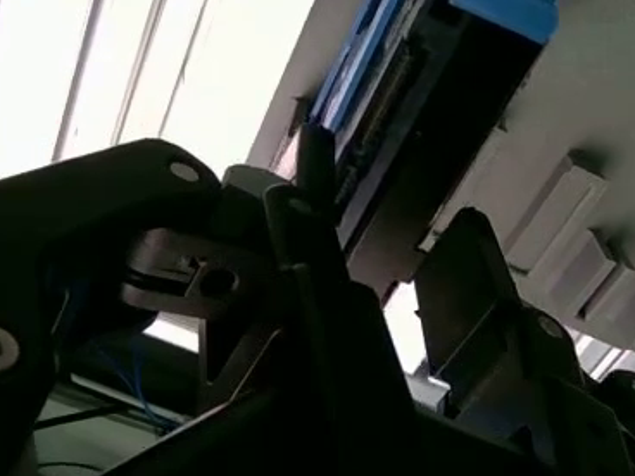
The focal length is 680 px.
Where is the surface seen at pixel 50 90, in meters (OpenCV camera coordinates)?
(-0.112, -0.062, 0.291)

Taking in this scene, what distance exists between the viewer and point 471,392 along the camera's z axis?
121 millimetres

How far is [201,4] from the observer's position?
0.880ft

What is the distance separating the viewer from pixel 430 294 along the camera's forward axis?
0.15 meters

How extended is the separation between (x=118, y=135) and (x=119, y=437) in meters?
1.18

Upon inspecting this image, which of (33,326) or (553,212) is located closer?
(33,326)

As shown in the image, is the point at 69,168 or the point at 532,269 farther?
the point at 532,269

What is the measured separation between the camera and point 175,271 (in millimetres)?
108

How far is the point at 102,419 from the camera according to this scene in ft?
4.33

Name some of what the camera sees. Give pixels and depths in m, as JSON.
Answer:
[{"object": "disk", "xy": [449, 30], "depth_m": 0.114}, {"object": "holder plate", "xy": [616, 137], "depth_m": 0.273}]

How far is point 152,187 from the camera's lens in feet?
0.33

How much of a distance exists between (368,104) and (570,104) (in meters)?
0.17

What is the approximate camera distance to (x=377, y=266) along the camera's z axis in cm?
13.7

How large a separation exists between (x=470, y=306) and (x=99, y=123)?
0.22 metres

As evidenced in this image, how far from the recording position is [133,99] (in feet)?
0.95

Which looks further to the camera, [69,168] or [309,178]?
[309,178]

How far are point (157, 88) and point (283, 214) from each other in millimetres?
194

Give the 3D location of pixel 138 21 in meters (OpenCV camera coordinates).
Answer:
(-0.071, -0.086, 0.274)
